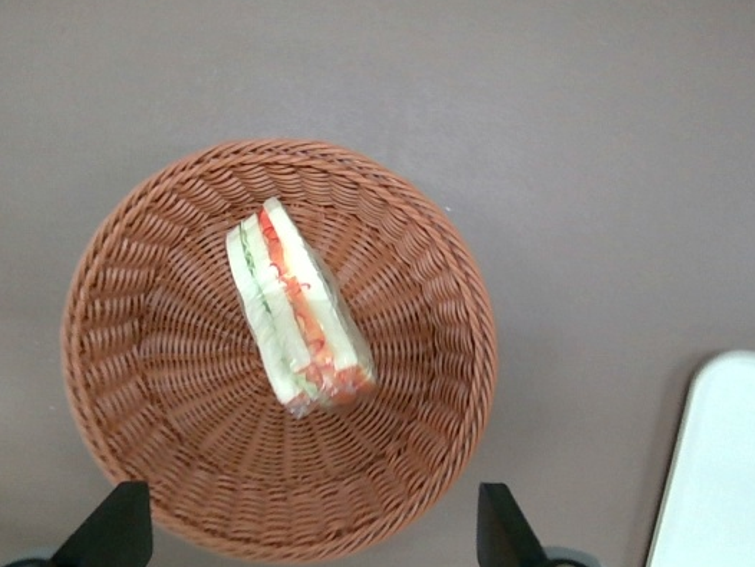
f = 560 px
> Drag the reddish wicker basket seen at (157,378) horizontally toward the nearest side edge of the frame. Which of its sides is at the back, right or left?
right
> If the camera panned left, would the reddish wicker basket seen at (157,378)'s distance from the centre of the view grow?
no
